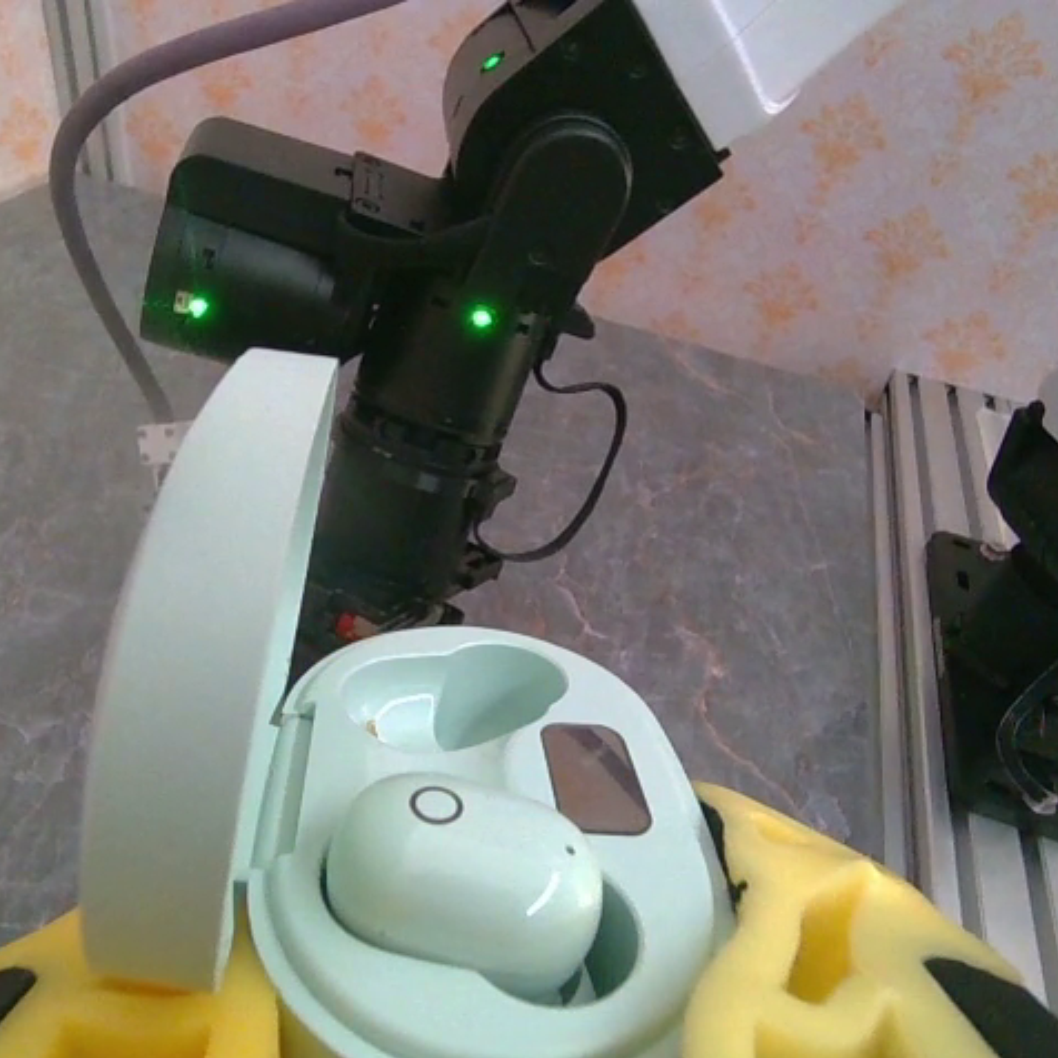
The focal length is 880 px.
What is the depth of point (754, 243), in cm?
67.1
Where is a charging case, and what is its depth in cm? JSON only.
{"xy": [223, 776], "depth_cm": 5.5}
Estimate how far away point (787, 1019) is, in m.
0.056
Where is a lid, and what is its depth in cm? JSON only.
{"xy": [207, 610], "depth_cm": 5.7}
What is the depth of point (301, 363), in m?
0.078
